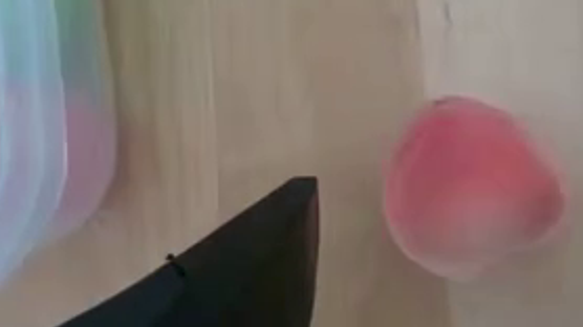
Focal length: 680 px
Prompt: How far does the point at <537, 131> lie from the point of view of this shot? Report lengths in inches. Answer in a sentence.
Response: Along the camera's viewing axis, the point at <537, 131> is 5.3 inches out.

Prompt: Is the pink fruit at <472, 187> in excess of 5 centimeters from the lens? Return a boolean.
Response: True

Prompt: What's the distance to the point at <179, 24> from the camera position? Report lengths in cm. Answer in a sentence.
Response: From where the picture was taken, the point at <179, 24> is about 16.0 centimeters away.

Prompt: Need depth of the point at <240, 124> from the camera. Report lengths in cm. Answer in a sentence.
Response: The z-distance from the camera to the point at <240, 124> is 15.3 centimeters.

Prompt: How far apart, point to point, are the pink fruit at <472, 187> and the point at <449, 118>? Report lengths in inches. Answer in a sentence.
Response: The point at <449, 118> lies at a distance from the pink fruit at <472, 187> of about 0.6 inches.

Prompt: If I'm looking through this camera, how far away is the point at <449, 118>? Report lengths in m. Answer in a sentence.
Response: The point at <449, 118> is at a depth of 0.126 meters.

